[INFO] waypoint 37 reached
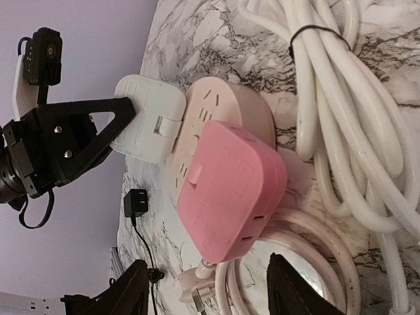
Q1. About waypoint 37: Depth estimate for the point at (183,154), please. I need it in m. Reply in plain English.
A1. It's about 0.17 m away.

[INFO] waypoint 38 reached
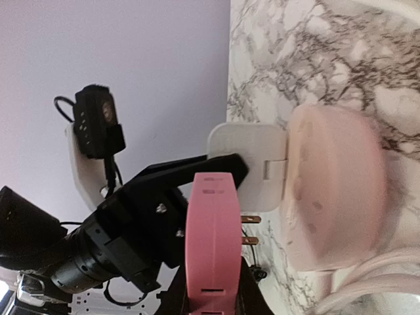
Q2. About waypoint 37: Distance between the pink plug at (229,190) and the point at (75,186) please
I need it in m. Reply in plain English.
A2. Roughly 0.51 m in a straight line.

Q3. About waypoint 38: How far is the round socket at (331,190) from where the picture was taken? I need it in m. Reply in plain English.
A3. It's roughly 0.09 m from the lens.

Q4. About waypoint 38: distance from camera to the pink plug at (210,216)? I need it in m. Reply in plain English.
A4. Its depth is about 0.07 m.

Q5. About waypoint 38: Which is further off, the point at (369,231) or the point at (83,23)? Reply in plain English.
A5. The point at (83,23) is deeper.

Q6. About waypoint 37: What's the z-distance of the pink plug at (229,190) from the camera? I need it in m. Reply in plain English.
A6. Approximately 0.10 m.

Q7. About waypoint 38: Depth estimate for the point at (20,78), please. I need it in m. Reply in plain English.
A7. I'd say 0.44 m.

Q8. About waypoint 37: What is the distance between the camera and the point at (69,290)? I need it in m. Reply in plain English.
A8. The point at (69,290) sits about 0.52 m away.

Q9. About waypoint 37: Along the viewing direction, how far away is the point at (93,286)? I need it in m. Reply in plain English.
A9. Estimated at 0.56 m.

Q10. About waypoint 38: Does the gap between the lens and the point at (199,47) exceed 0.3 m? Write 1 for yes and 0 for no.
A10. 1

